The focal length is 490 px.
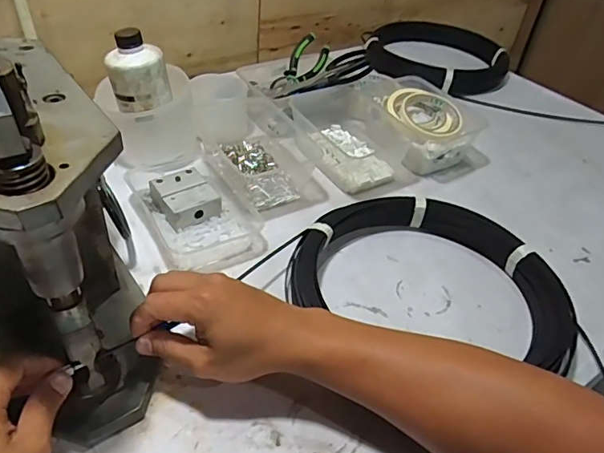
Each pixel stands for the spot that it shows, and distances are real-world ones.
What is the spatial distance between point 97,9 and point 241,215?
496 millimetres

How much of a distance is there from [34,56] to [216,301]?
25.5 cm

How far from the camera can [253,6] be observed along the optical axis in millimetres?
1004

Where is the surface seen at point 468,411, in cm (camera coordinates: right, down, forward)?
(11.8, 13.2, 34.8)

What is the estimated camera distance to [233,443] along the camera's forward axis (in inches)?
15.42

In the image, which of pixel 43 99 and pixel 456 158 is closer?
pixel 43 99

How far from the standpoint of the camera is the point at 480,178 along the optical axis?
28.83 inches

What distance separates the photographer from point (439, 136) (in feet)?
2.240

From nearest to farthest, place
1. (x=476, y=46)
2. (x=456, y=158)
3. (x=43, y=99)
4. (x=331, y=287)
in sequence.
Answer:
(x=43, y=99)
(x=331, y=287)
(x=456, y=158)
(x=476, y=46)

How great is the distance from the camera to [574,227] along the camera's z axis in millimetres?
641

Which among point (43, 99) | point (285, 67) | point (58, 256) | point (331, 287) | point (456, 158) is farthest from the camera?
point (285, 67)

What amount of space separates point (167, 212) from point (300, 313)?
255mm

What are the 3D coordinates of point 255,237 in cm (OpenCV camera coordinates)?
(-5.6, 1.4, 58.7)

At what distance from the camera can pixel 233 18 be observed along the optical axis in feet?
3.254

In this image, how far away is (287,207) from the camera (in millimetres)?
636

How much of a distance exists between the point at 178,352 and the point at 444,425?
0.207m

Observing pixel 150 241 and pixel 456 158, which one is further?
pixel 456 158

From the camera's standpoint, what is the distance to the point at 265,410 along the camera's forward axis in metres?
0.416

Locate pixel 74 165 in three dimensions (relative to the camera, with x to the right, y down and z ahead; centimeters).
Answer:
(-13.7, -3.7, 29.1)

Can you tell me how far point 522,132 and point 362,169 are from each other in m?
0.305

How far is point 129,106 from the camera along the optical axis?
24.17 inches

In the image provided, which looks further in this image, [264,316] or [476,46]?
[476,46]

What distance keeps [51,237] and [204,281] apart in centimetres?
12.4
